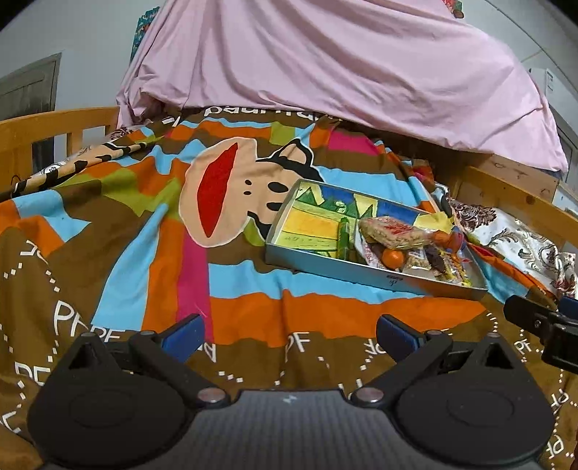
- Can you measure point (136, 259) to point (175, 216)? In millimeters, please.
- 128 millimeters
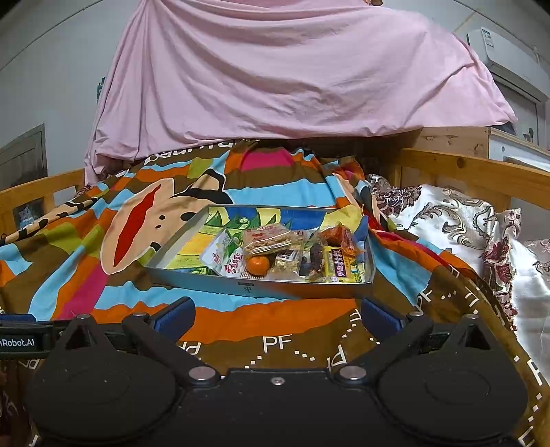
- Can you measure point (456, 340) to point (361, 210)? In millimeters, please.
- 458 millimeters
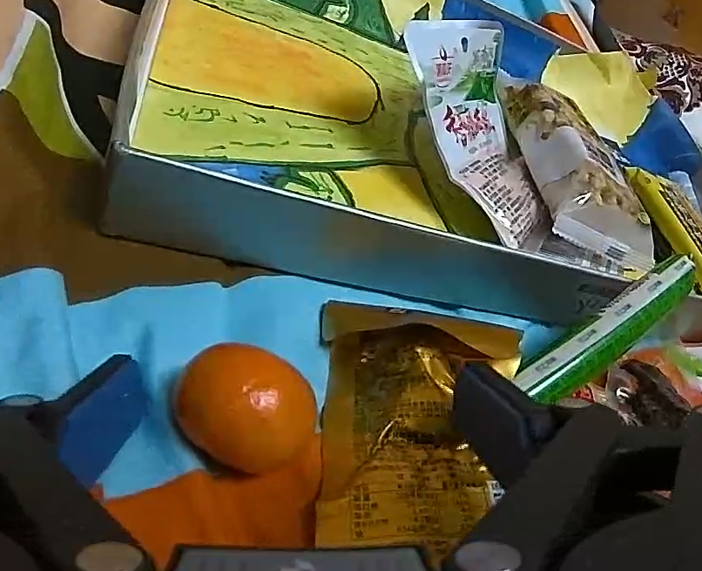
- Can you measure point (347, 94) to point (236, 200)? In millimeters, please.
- 140 millimeters
